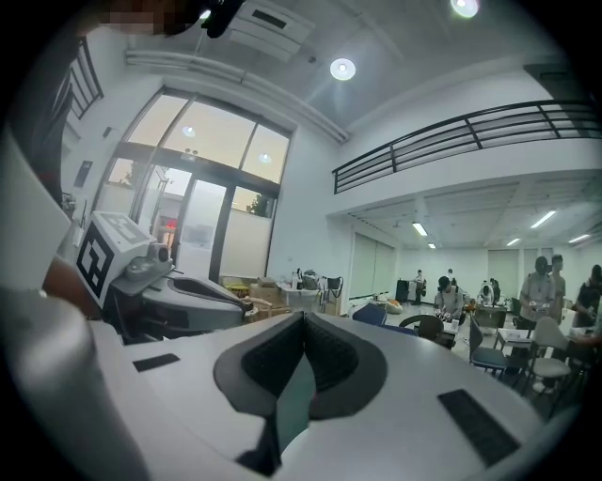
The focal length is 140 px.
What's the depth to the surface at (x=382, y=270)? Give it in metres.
6.30
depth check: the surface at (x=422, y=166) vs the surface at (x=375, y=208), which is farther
surface at (x=375, y=208)
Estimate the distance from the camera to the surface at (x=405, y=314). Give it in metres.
4.69
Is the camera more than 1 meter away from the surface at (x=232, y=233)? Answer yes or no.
yes
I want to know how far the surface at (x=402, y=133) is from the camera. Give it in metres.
2.48
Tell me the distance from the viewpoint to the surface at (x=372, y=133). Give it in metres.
3.21
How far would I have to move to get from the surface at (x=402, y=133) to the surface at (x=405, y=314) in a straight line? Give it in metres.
6.24
